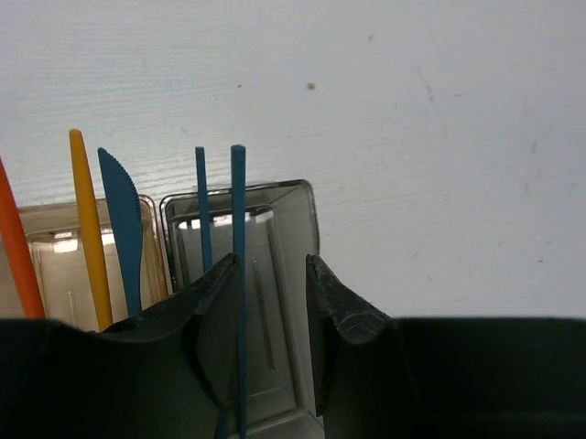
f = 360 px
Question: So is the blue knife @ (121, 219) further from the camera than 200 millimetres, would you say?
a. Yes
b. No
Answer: b. No

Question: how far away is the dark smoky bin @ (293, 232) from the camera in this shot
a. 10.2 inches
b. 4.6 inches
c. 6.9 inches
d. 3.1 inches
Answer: a. 10.2 inches

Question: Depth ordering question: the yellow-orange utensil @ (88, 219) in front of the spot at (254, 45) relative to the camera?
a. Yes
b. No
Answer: a. Yes

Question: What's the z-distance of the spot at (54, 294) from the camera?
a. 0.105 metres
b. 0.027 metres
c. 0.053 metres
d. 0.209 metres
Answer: d. 0.209 metres

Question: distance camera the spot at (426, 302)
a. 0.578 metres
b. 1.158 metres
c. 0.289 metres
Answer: c. 0.289 metres

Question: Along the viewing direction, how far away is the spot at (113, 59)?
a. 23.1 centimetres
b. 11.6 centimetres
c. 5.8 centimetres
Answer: a. 23.1 centimetres

